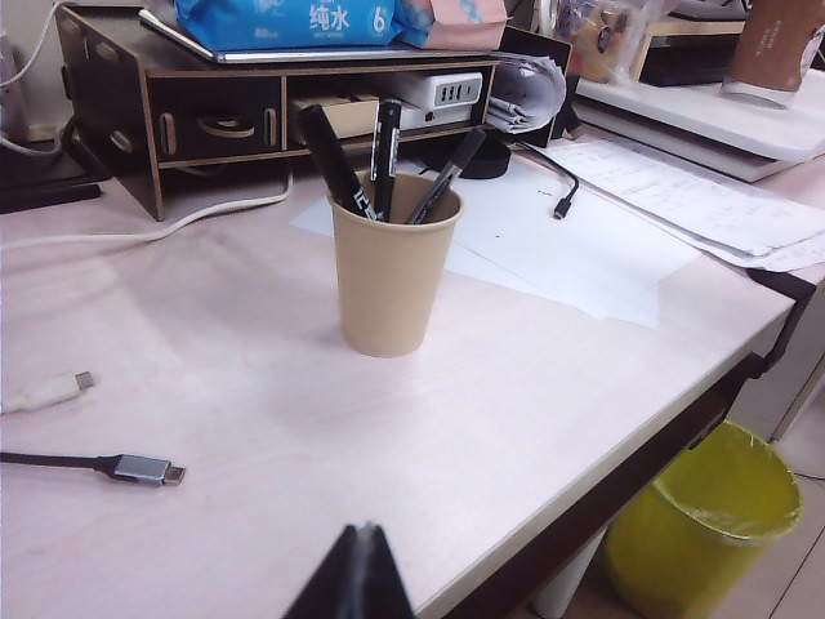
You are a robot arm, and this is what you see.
Determine if the thick black marker seen at (333, 157) is positioned left of the end effector. Answer: Yes.
From the wrist camera view, how far is the cream paper cup seen at (389, 276) from the fingertips in centimetres? Reply in plain English. Answer: Distance from the fingertips to the cream paper cup seen at (389, 276): 23.2cm.
How far in the gripper's pointing direction does the thick black marker seen at (333, 157) lie beyond the fingertips in centimetres? Use a full sentence. Answer: For the fingertips to be even with the thick black marker seen at (333, 157), the arm must advance 22.8cm.
